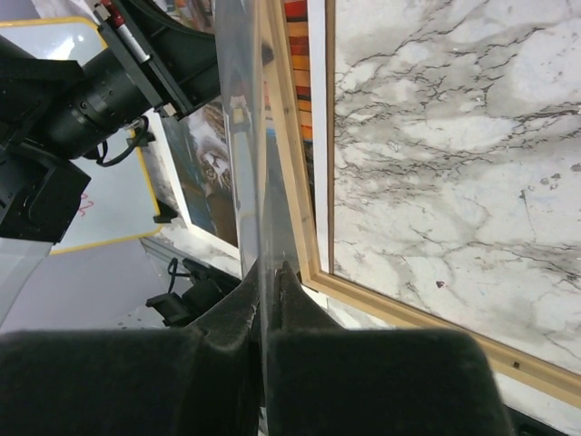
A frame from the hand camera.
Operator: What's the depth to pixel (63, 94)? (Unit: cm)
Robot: ~28.6 cm
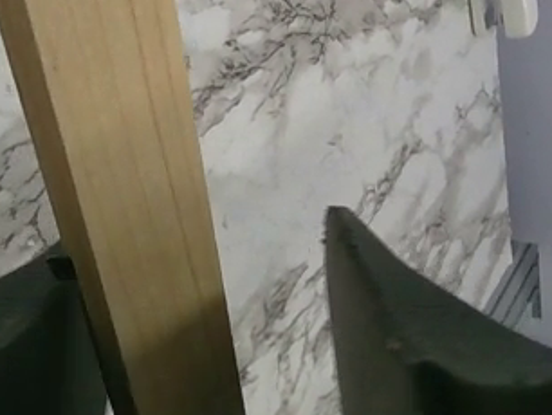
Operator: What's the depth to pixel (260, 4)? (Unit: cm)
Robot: ~31.0 cm
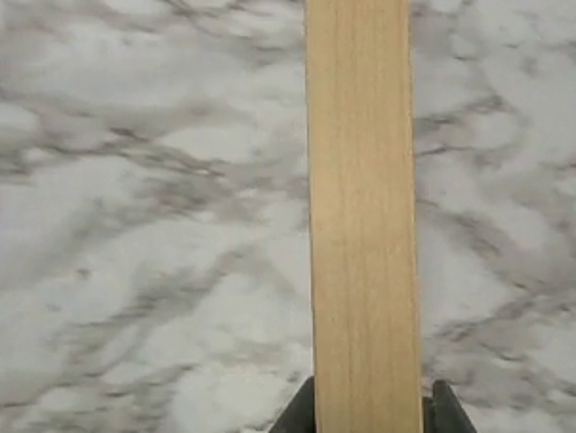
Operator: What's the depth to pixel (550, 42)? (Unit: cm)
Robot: ~55.3 cm
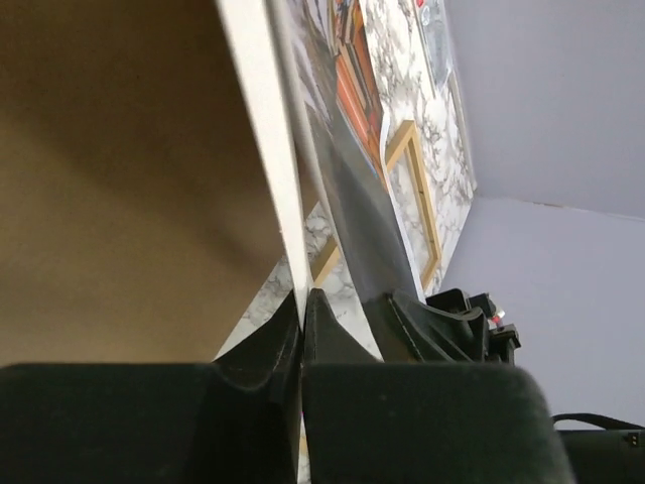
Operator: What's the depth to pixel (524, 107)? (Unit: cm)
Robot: ~69.4 cm
